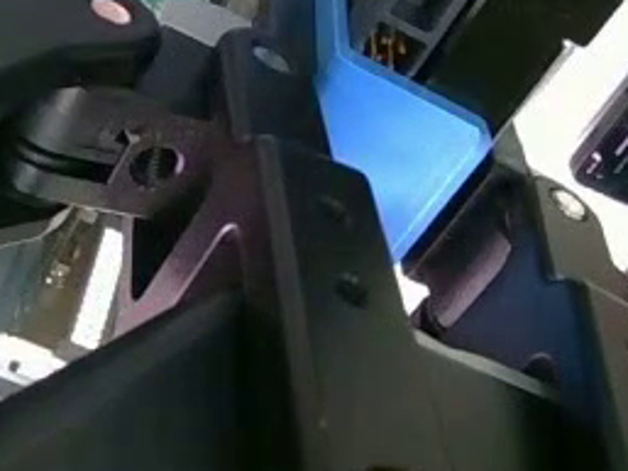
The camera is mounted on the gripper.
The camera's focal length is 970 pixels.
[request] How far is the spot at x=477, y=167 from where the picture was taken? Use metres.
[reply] 0.133 m
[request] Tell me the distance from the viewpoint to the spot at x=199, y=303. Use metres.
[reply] 0.084 m
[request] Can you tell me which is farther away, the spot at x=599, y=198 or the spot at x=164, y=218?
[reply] the spot at x=599, y=198
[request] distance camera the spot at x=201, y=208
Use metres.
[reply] 0.101 m
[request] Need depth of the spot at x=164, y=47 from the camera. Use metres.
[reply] 0.111 m
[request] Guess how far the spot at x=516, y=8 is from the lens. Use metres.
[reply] 0.126 m
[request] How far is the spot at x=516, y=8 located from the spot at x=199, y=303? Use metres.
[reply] 0.066 m
